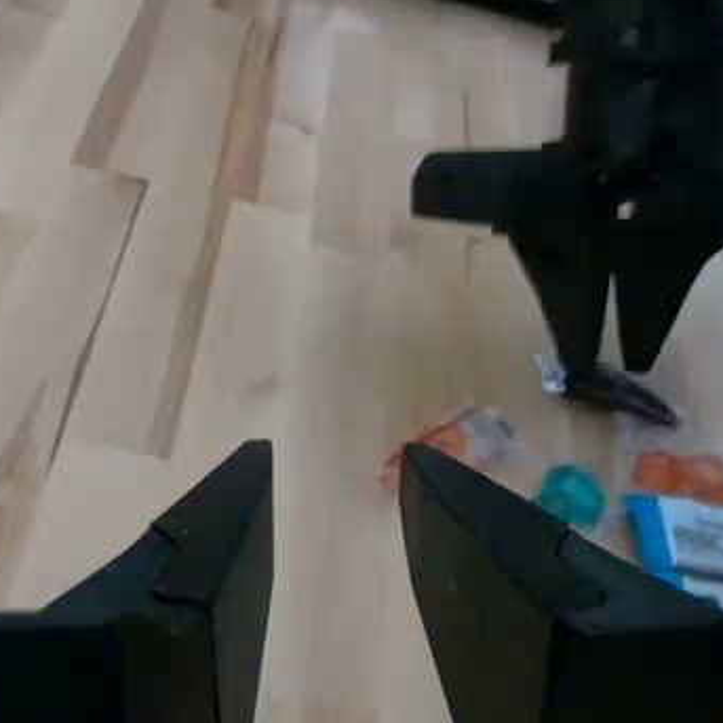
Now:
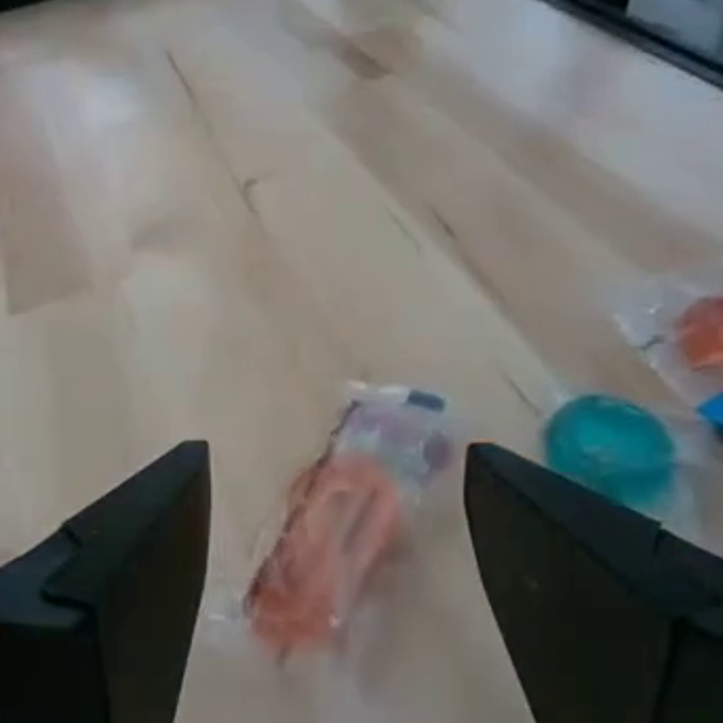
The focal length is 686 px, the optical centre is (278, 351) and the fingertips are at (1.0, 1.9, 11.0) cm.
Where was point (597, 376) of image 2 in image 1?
[591, 458]
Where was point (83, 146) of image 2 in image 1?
[384, 144]
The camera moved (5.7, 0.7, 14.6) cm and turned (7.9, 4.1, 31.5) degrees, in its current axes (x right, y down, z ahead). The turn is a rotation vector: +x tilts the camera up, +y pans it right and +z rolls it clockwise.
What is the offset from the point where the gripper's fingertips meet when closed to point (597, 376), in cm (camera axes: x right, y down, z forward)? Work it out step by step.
Same point in image 1: (591, 458)
Lens distortion: small, but the parallax is too slight for a reliable depth
Estimated depth ~ 17.2 cm
Right of the camera = (x - centre x) * depth / focal length = (597 - 278) * 17.2 / 686 = 8.0 cm
Down from the camera = (y - centre y) * depth / focal length = (376 - 351) * 17.2 / 686 = 0.6 cm
Offset = (right, down, depth) - fingertips = (8.0, 0.6, 17.2) - (1.0, 1.9, 11.0) = (7.0, -1.3, 6.2) cm
Is that point where the fingertips would close? no
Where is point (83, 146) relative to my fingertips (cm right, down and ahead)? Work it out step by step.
Same point in image 1: (384, 144)
Lens distortion: small
Corrected for the turn = (384, 144) rotated by (-7.9, -4.1, -31.5) degrees = (240, 229)
Disparity in x = 240 - 83 = 157 px
Pixels from centre = 240 - 278 = -38 px
Depth = (focal length * move right - pixels from centre * move ahead) / disparity = (686 * 5.7 - (-38) * 14.6) / 157 = (3910.2 - (-554.8)) / 157 = 4465 / 157 = 28.4 cm
Right of the camera = (x - centre x) * depth / focal length = (83 - 278) * 28.4 / 686 = -8.1 cm
Down from the camera = (y - centre y) * depth / focal length = (146 - 351) * 28.4 / 686 = -8.5 cm
Offset = (right, down, depth) - fingertips = (-8.1, -8.5, 28.4) - (1.0, 1.9, 11.0) = (-9.1, -10.4, 17.4) cm
Is that point where the fingertips would close? no
